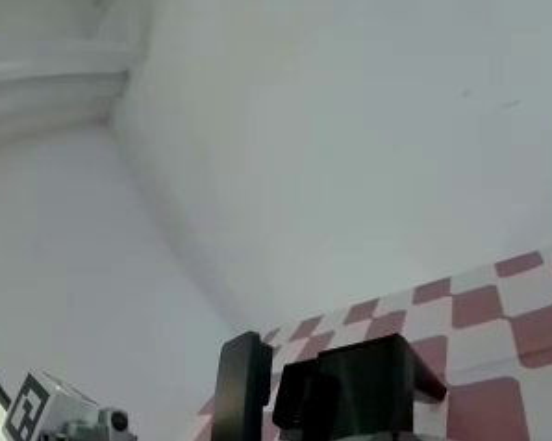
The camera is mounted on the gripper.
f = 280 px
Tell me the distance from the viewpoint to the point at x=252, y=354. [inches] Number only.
7.4
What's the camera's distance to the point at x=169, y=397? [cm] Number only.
126.0
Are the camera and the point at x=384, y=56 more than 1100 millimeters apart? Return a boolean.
False
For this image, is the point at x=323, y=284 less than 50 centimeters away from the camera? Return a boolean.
False
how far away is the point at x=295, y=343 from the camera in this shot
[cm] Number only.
51.2
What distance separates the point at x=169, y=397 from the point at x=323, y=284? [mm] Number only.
936
